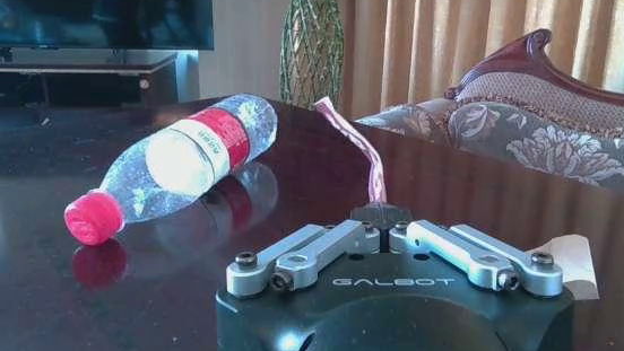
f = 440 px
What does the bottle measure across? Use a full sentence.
For the bottle, the width is 0.061 m.
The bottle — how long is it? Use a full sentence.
In real life, the bottle is about 0.201 m long.
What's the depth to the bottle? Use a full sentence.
From where the picture was taken, the bottle is about 0.329 m away.
